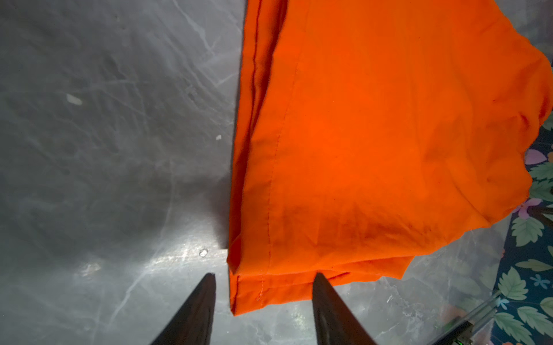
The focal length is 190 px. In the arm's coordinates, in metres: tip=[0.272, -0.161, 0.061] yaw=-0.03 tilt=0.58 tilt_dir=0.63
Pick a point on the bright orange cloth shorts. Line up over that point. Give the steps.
Bright orange cloth shorts: pixel (396, 104)
Going straight down, the gripper lands at: (245, 261)
Gap right in the image ≈ 0.145 m
Gap up in the image ≈ 0.098 m
Image right, in the arm's axes = (cos(yaw), sin(yaw)) = (cos(-0.03), sin(-0.03)) = (1.000, -0.030)
Image up, in the arm's axes = (-sin(yaw), cos(yaw)) = (0.030, 1.000)
Move = gap right × image right + gap up × image up = 0.145 × (1.000, -0.030) + 0.098 × (0.030, 1.000) = (0.148, 0.094) m
Goal = tip + move = (0.272, -0.161) + (0.148, 0.094) = (0.420, -0.067) m
Distance to move = √(0.148² + 0.094²) = 0.175 m
Lined up before moving (within 0.02 m)? 0.175 ≥ 0.02, so no
